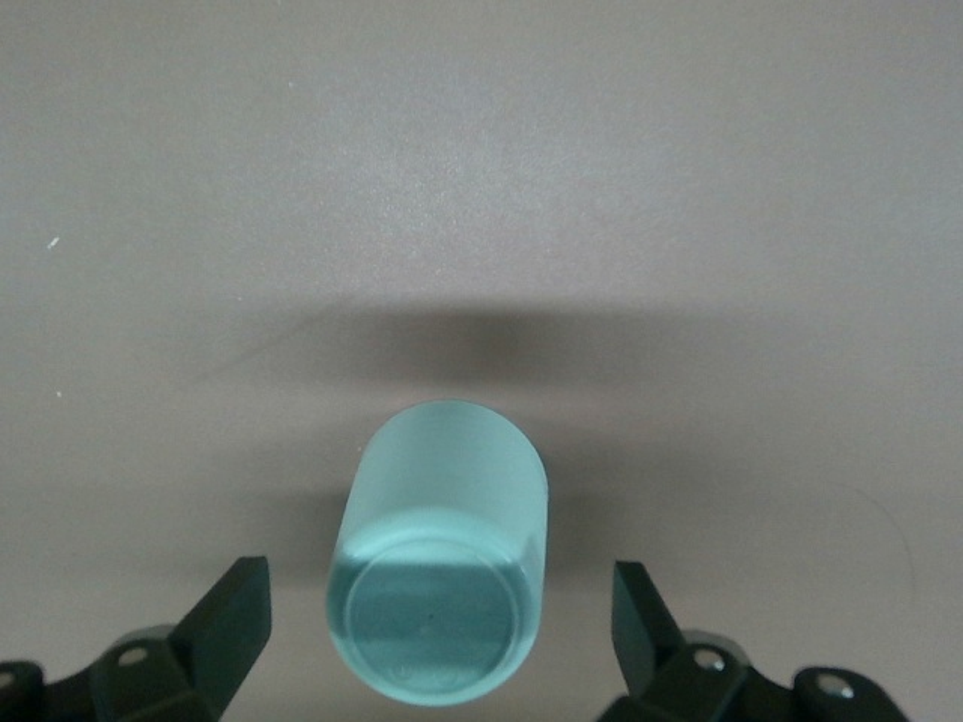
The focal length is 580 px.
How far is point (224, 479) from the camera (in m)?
0.225
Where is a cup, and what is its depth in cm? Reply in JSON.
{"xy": [440, 578], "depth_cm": 14.5}
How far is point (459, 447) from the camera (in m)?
0.187
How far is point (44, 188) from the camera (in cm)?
20.7
